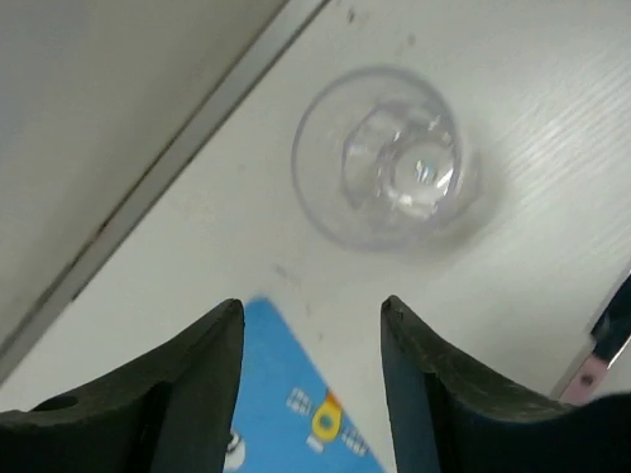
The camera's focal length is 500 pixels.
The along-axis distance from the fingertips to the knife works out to 60 millimeters.
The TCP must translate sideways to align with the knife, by 163 millimeters to the right.
